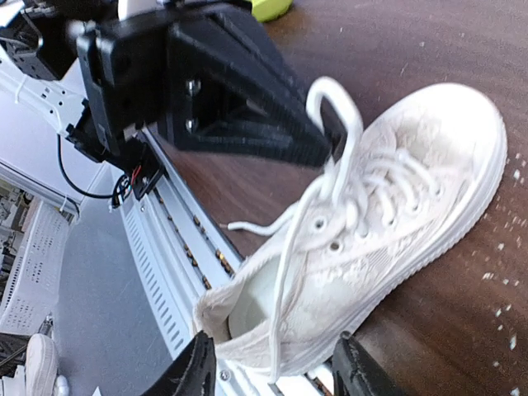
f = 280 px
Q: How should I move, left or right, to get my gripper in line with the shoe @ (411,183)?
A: right
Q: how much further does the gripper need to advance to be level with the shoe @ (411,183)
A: approx. 67 millimeters
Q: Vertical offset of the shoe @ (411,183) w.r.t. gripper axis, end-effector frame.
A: 38 millimeters up
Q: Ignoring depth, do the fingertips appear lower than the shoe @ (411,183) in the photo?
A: yes
